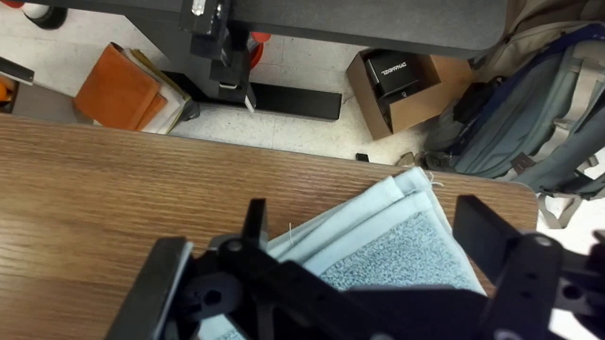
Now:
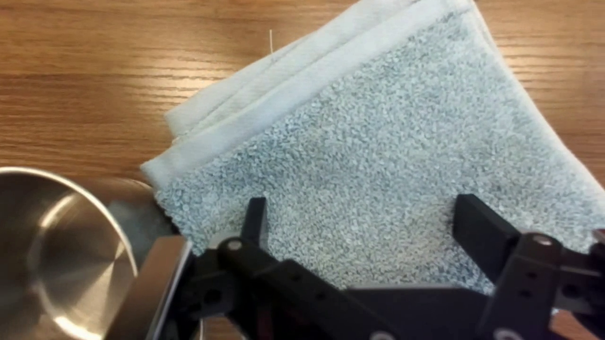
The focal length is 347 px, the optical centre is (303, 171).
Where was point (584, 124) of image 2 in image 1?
out of view
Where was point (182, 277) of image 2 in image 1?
on the gripper
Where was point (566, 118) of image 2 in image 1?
out of view
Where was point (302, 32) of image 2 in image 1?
hidden
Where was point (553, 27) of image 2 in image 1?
hidden
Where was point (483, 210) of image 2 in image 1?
on the gripper
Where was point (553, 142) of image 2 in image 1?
out of view
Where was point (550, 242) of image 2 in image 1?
on the gripper
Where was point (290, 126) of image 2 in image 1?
out of view
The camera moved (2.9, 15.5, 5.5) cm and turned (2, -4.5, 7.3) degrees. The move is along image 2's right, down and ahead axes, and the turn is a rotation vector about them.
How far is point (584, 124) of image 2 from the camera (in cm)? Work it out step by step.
Same point in image 1: out of view, so can't triangulate
Estimated depth ≈ 17.6 cm
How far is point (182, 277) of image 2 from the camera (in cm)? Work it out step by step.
Same point in image 1: it moves with the camera, so can't triangulate
Estimated depth ≈ 10.1 cm
